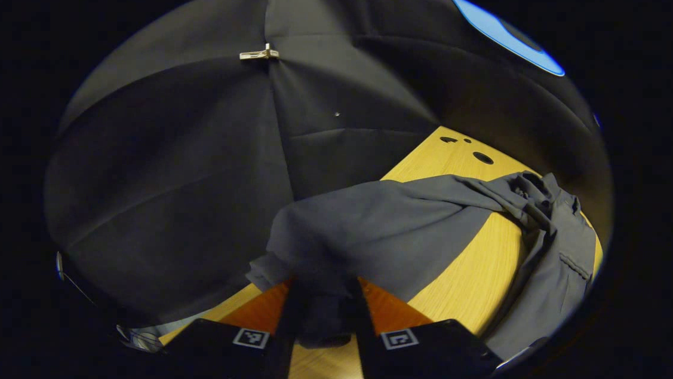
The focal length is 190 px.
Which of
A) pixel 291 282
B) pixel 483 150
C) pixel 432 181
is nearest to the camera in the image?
pixel 291 282

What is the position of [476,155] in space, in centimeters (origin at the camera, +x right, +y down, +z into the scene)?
(35.3, -10.5, 38.0)

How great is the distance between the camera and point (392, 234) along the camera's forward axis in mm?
182

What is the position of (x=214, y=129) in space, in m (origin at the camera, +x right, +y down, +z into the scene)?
(-0.285, -0.168, 0.364)

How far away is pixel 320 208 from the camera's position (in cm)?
19.7

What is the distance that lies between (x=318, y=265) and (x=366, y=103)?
0.508 meters

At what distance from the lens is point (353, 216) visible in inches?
7.64

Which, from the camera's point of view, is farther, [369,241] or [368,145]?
[368,145]

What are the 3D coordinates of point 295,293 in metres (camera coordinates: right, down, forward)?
(-0.027, 0.079, 0.109)

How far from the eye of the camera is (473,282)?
0.141 m

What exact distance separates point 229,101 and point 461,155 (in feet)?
1.848

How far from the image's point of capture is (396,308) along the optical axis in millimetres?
85

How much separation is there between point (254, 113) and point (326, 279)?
452 millimetres

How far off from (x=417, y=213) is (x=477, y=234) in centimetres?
9.6

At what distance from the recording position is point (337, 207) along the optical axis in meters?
0.202

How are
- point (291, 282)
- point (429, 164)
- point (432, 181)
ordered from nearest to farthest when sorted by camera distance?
1. point (291, 282)
2. point (432, 181)
3. point (429, 164)

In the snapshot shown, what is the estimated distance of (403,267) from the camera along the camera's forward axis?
0.495 ft

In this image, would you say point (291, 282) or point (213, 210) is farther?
point (213, 210)

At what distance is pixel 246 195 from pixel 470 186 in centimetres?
52.1

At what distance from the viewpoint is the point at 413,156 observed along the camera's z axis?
1.228ft

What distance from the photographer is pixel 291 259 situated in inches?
5.89

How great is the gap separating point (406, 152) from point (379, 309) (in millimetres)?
573

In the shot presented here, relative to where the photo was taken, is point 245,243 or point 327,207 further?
point 245,243
